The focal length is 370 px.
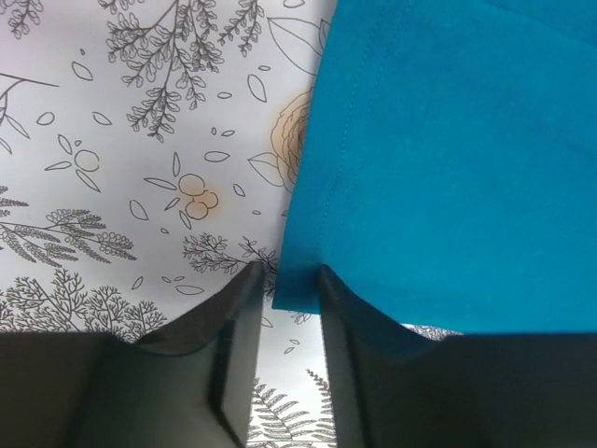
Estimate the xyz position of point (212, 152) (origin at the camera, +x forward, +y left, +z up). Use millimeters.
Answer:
(131, 28, 27)

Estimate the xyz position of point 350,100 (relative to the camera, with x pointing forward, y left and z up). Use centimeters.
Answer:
(12.6, -2.0, 4.4)

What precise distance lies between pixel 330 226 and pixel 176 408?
10.0cm

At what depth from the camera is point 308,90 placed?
126 mm

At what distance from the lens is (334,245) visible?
147 mm

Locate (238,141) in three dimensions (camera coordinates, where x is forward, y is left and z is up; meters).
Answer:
(0.131, 0.019, 0.031)

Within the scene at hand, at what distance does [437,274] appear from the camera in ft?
0.516

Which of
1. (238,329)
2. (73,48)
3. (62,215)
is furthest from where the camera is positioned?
(62,215)

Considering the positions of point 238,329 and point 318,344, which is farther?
point 318,344

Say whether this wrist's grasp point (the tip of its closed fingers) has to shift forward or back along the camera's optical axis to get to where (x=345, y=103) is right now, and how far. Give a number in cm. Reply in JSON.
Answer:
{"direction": "back", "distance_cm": 2.3}

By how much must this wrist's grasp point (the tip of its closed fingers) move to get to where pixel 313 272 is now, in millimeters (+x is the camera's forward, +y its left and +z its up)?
(0, -11, 0)

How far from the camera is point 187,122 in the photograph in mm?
126

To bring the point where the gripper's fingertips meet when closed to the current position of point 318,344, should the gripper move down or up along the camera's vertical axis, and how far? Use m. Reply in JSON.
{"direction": "down", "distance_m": 0.037}

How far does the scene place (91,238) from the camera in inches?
5.47

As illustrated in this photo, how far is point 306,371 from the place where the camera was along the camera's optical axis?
176mm

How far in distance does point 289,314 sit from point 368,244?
47 mm

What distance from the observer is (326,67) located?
0.403 ft

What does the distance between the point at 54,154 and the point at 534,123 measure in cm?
17.4

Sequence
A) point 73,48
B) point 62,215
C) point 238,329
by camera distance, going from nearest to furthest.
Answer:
1. point 238,329
2. point 73,48
3. point 62,215

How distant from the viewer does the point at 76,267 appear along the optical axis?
14.3cm

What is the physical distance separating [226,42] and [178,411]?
0.108 metres

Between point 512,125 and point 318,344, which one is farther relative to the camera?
point 318,344

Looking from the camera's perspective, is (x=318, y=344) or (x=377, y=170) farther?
(x=318, y=344)

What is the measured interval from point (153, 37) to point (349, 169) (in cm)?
7.9

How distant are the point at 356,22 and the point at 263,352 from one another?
13.8cm

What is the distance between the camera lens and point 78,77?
4.62 inches

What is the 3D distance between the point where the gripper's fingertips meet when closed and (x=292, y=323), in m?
0.029
